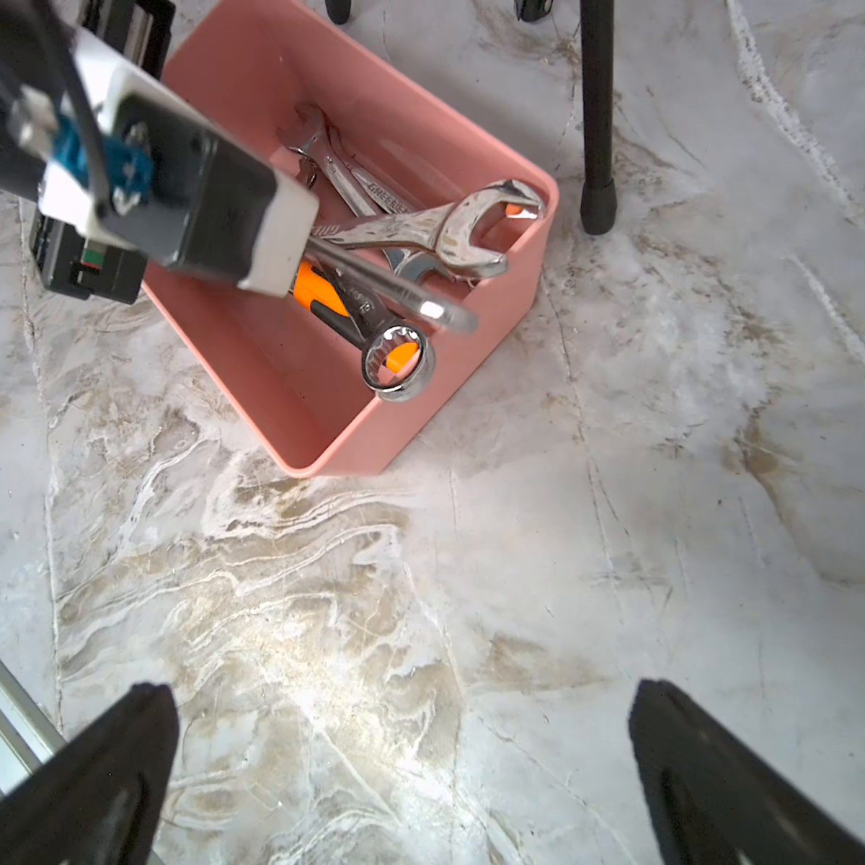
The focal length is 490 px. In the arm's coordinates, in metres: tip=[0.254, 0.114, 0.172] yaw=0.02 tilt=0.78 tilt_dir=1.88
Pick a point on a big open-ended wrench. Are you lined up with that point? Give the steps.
Big open-ended wrench: at (465, 232)
Where the gripper would land, going straight down: (496, 628)
Offset right in the image ≈ 0.004 m
Offset up in the image ≈ 0.149 m
Image right, in the arm's axes = (cos(yaw), sin(yaw)) = (cos(0.02), sin(0.02)) = (1.000, 0.020)
Image up, in the arm's axes = (-sin(yaw), cos(yaw)) = (-0.020, 1.000)
Move = offset right · image right + offset up · image up = 0.004 · (1.000, 0.020) + 0.149 · (-0.020, 1.000) = (0.001, 0.149) m
New position = tip + move = (0.254, 0.114) + (0.001, 0.149) = (0.255, 0.263) m
Length of the move = √(0.001² + 0.149²) = 0.149 m
Lined up (within 0.02 m)? 0.149 ≥ 0.02, so no
